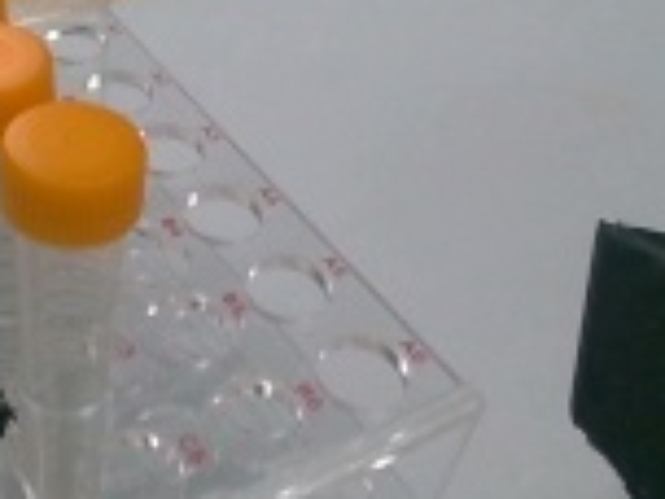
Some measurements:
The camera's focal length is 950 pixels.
How much is the distance from the spot at (238,194) to the rack at (295,483)?
Answer: 72 mm
depth check: the rack at (295,483) vs the spot at (496,45), which is farther
Answer: The spot at (496,45)
Find the distance between the spot at (238,194) and the camera.
Answer: 207 mm
The spot at (229,221) vs the spot at (382,94), which is nearer the lens?
Answer: The spot at (229,221)
What depth would a depth sensor at the camera report for the spot at (207,470)?
Answer: 156 mm
depth of the spot at (24,50)
Answer: 142 mm
Looking at this photo, what's the depth of the spot at (32,461)?
Answer: 151 mm
